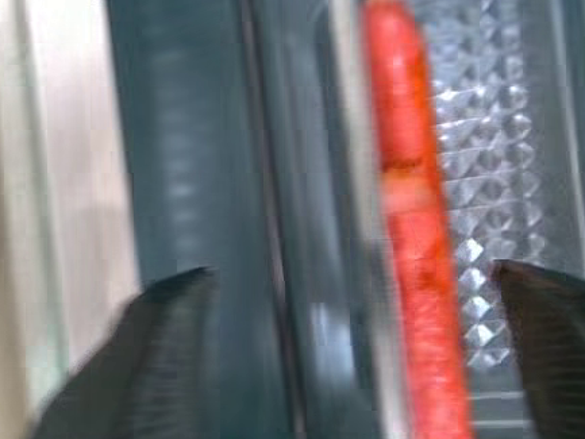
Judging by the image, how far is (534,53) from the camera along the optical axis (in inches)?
14.70

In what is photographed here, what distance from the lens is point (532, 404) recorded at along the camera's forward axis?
0.280 feet

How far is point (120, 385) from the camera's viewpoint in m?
0.064

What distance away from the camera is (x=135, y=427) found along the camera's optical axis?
0.062 m

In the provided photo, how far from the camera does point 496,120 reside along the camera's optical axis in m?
0.383

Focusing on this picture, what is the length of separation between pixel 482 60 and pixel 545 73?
1.71 inches

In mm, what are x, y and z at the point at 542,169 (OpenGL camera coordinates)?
(176, 35, -372)

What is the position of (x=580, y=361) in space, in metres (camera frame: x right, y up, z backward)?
(0.038, -0.019, -0.069)

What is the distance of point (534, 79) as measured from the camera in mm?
375

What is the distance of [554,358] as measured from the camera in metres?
0.077

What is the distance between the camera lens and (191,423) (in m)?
0.079

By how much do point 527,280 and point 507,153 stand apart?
0.322 meters

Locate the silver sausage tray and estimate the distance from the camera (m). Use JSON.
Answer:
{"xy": [511, 116], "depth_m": 0.380}
